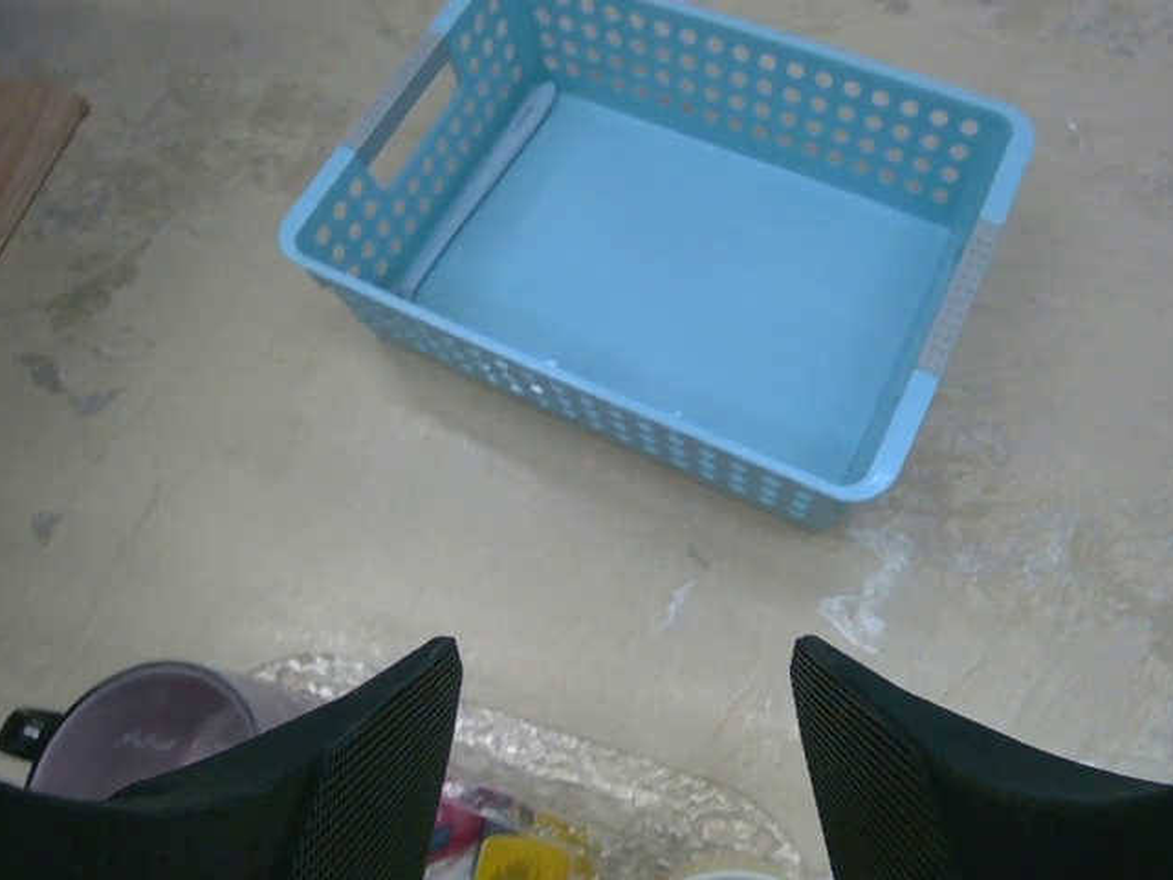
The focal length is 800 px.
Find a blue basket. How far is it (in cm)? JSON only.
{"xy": [675, 233], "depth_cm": 44.7}
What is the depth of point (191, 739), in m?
0.35
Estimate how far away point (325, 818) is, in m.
0.08
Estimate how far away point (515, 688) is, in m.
0.37
